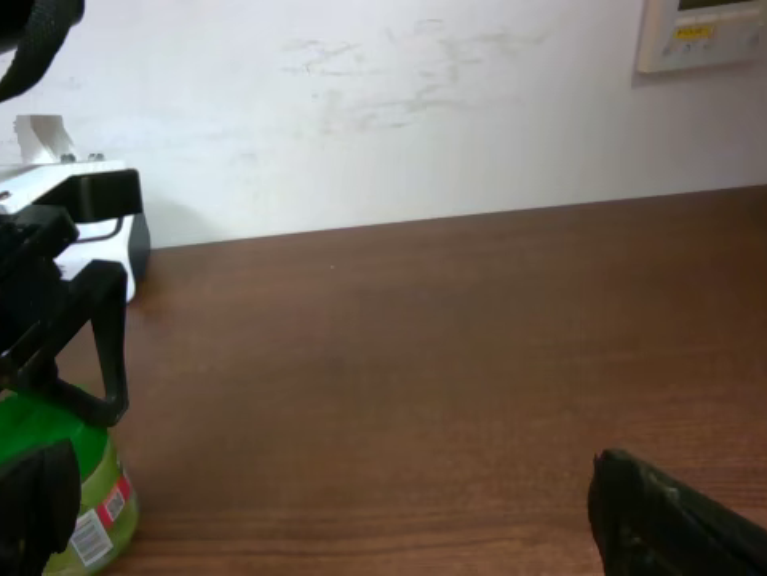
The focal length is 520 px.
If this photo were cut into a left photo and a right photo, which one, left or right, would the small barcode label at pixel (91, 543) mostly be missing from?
right
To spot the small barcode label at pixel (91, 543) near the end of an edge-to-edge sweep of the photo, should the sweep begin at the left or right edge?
right
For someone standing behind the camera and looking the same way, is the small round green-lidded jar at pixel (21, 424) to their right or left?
left
